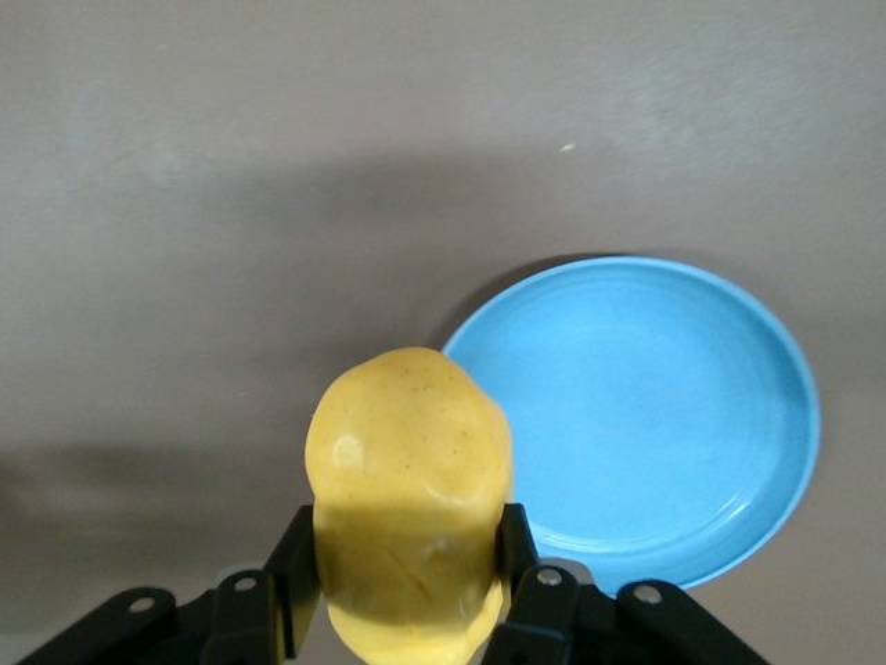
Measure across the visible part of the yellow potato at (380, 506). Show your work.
Real size ≈ 5.0 cm
Opposite edges: (314, 506), (503, 506)
Size in the image = 503 - 314 = 189 px
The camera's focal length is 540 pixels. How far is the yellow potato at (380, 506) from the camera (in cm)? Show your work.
Depth = focal length * real size / size in the image = 540 * 5.0 / 189 = 14.3 cm
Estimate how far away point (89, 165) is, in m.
0.294
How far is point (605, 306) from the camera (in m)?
0.272
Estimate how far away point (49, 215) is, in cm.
30.7
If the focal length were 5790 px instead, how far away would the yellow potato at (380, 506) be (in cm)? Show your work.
Depth = focal length * real size / size in the image = 5790 * 5.0 / 189 = 153.2 cm
